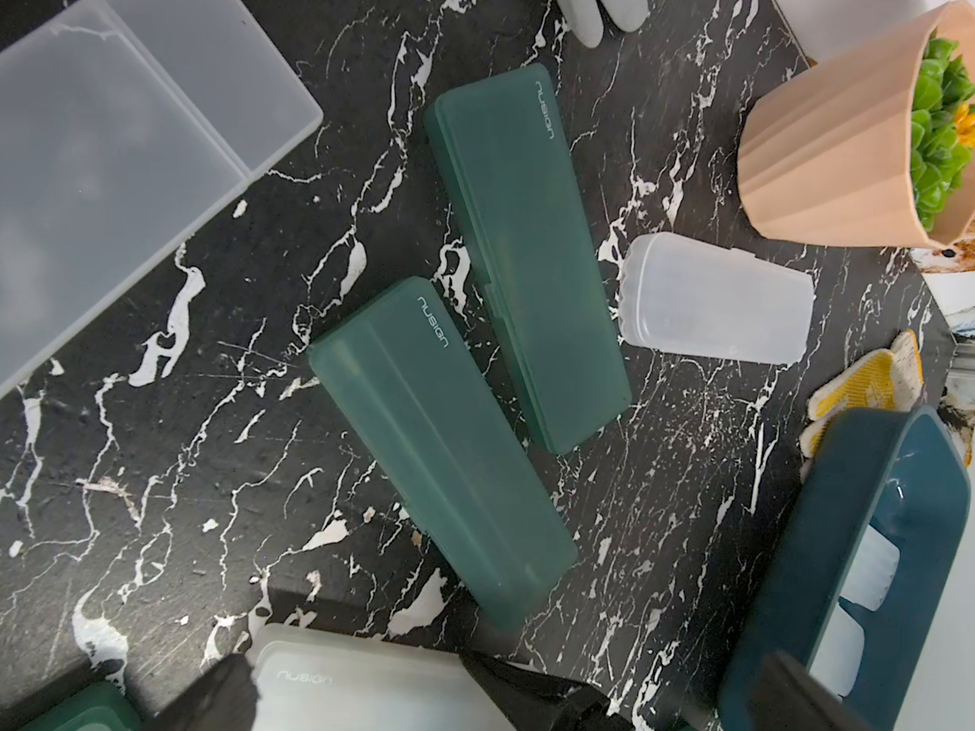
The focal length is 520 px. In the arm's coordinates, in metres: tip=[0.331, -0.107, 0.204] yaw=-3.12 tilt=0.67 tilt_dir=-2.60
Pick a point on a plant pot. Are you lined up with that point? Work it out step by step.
Plant pot: pixel (826, 135)
Where the gripper would land if lowered vertically: (284, 445)
Gap right in the picture ≈ 0.321 m
Gap up in the picture ≈ 0.163 m
Picture right, in the arm's axes = (cos(yaw), sin(yaw)) = (cos(-3.12), sin(-3.12)) = (-1.000, -0.022)
Picture up, in the arm's axes = (-sin(yaw), cos(yaw)) = (0.022, -1.000)
Move = gap right · picture right + gap up · picture up = 0.321 · (-1.000, -0.022) + 0.163 · (0.022, -1.000) = (-0.317, -0.170) m
Target = tip + move = (0.331, -0.107) + (-0.317, -0.170) = (0.014, -0.277) m
Length of the move = √((-0.317)² + (-0.170)²) = 0.360 m
Lined up (within 0.02 m)? 0.360 ≥ 0.02, so no
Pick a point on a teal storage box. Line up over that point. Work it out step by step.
Teal storage box: pixel (496, 129)
Where the gripper would land if lowered vertically: (284, 445)
Gap right in the picture ≈ 0.103 m
Gap up in the picture ≈ 0.145 m
Picture right, in the arm's axes = (cos(yaw), sin(yaw)) = (cos(-3.12), sin(-3.12)) = (-1.000, -0.022)
Picture up, in the arm's axes = (-sin(yaw), cos(yaw)) = (0.022, -1.000)
Move = gap right · picture right + gap up · picture up = 0.103 · (-1.000, -0.022) + 0.145 · (0.022, -1.000) = (-0.100, -0.147) m
Target = tip + move = (0.331, -0.107) + (-0.100, -0.147) = (0.231, -0.254) m
Length of the move = √((-0.100)² + (-0.147)²) = 0.178 m
Lined up before moving (within 0.02 m)? 0.178 ≥ 0.02, so no
